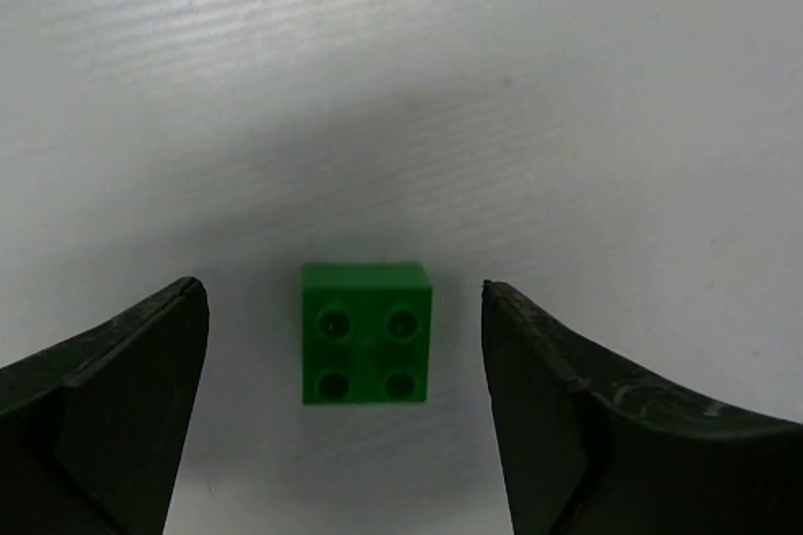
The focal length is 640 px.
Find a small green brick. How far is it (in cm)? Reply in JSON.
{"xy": [368, 310], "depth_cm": 15.4}
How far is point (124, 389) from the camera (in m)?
0.101
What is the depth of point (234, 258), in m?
0.169
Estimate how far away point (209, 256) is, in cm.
16.8
